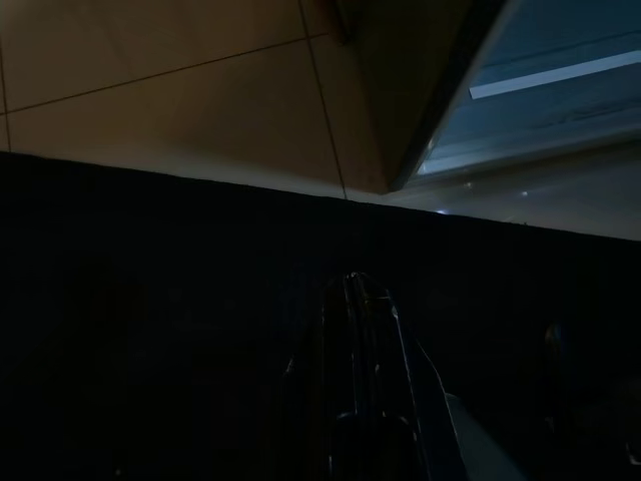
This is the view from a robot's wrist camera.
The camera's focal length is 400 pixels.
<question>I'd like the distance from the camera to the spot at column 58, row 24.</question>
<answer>~75.7 cm.</answer>
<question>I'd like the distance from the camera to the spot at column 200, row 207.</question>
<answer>~67.4 cm.</answer>
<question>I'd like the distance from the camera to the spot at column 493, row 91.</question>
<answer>~37.3 cm.</answer>
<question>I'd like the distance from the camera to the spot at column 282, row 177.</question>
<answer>~67.2 cm.</answer>
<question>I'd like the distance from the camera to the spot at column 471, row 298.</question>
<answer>~61.3 cm.</answer>
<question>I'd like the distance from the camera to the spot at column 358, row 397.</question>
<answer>~6.6 cm.</answer>
